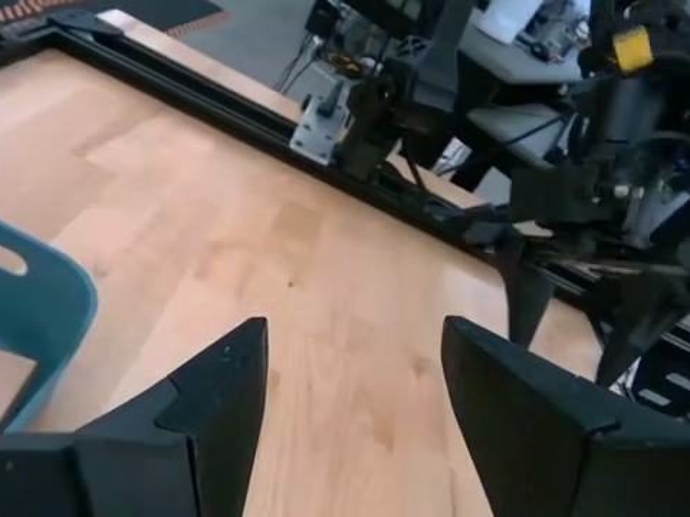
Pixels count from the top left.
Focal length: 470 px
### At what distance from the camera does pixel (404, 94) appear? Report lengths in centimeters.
~48.1 centimeters.

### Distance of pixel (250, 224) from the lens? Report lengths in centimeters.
~43.7 centimeters.

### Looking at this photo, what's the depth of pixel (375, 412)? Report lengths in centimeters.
~34.8 centimeters.

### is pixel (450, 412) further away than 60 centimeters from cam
No.

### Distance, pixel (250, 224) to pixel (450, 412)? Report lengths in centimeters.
~24.2 centimeters.

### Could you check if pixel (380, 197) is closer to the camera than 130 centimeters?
Yes.

